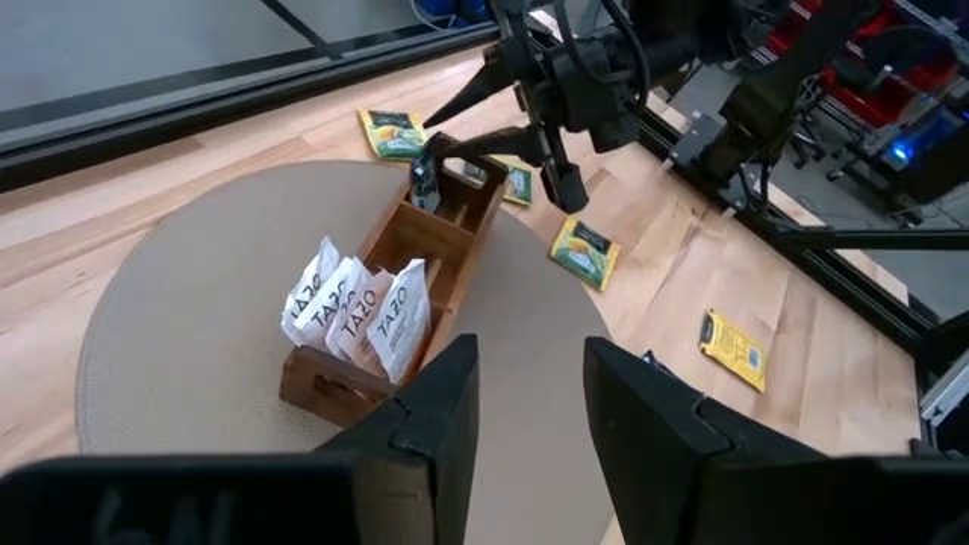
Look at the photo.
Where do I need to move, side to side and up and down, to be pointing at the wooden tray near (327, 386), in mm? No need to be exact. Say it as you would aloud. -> Left by one hundred two millimetres, then down by ninety-eight millimetres.
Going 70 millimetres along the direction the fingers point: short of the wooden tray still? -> Yes.
